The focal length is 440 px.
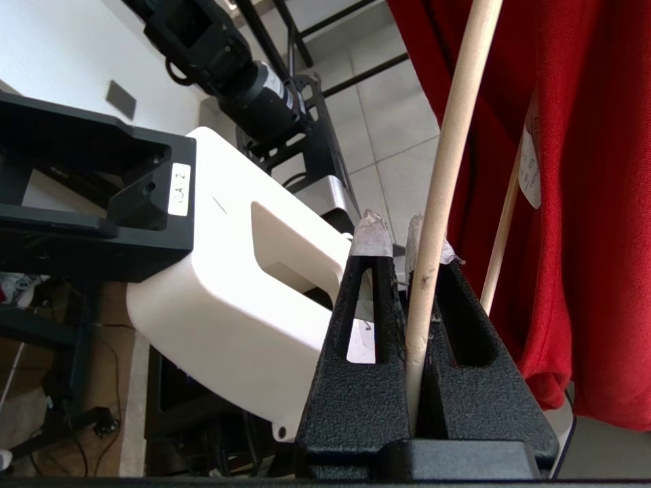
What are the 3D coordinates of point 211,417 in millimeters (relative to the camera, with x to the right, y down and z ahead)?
(-117, 178, 462)

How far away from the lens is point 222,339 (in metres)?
0.286

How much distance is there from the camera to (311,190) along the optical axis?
55.4 centimetres

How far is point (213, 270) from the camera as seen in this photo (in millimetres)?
258

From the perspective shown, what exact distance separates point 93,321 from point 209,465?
3.750ft

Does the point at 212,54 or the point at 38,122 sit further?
the point at 212,54

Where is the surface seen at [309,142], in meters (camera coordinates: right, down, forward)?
(-0.021, -0.140, 0.609)

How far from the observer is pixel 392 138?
1.309m

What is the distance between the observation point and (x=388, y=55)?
150.1 cm

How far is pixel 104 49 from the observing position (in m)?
1.376

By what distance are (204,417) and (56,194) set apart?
1112 millimetres

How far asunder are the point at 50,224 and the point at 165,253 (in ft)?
0.177

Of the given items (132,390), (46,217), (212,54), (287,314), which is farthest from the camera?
(132,390)

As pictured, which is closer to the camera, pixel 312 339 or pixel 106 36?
pixel 312 339

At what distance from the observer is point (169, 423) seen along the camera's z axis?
482mm

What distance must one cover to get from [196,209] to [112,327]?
1.339 metres

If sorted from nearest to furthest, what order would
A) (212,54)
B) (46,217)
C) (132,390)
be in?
(46,217), (212,54), (132,390)

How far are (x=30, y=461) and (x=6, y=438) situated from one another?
23.0 centimetres

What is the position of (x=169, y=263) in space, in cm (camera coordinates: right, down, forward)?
(-8.7, 1.1, 25.3)

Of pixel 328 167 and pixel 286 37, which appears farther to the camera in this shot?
pixel 286 37

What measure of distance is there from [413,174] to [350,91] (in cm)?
47.4

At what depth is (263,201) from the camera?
34.3 cm

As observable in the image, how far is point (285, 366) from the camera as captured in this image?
333mm
